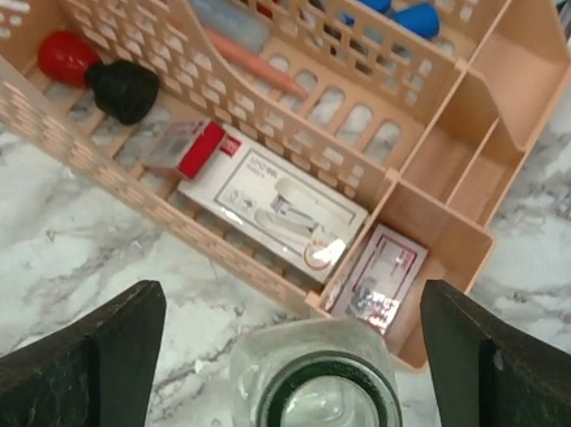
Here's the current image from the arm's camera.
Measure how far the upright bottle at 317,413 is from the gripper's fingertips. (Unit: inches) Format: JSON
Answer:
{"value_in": 1.6}
